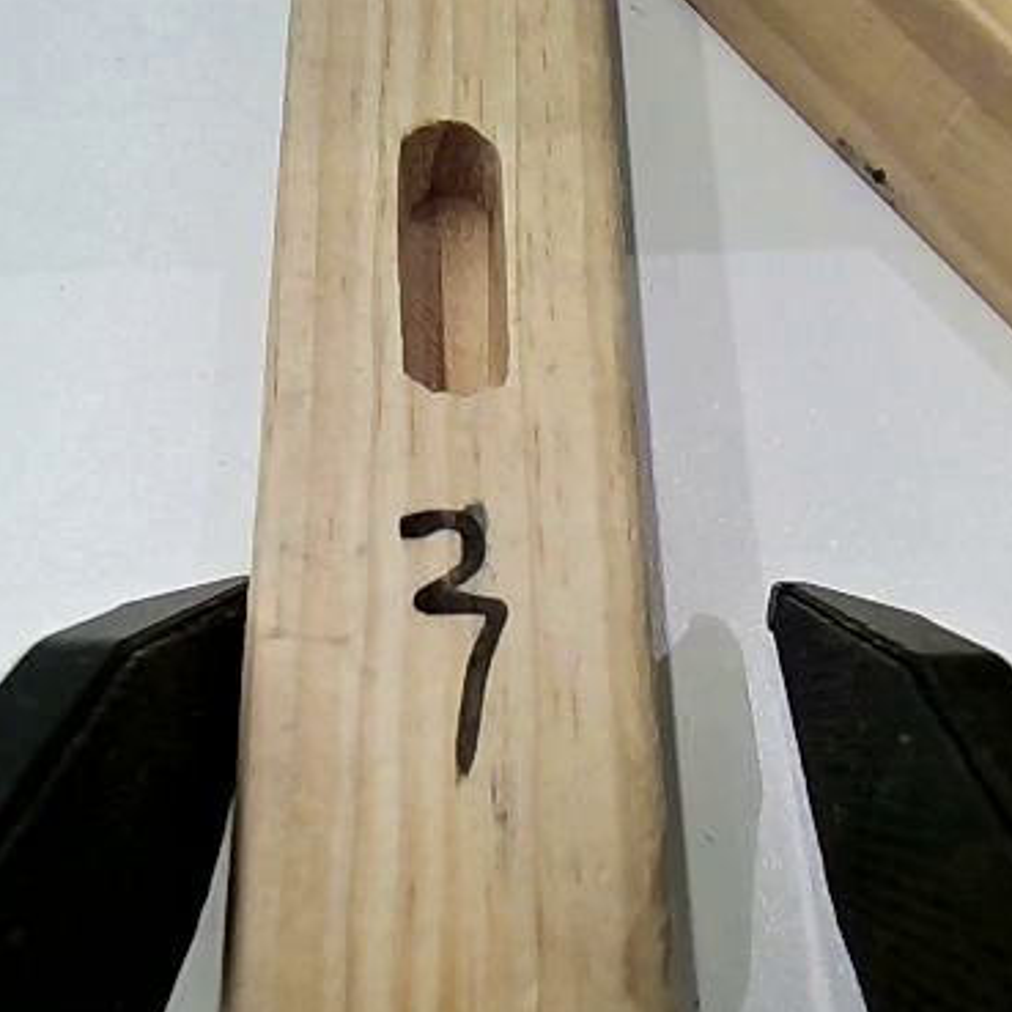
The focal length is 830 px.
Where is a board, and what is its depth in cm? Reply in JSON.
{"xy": [448, 939], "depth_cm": 7.0}
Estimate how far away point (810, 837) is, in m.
0.102
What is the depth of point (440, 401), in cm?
8.7
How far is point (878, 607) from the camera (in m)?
0.086
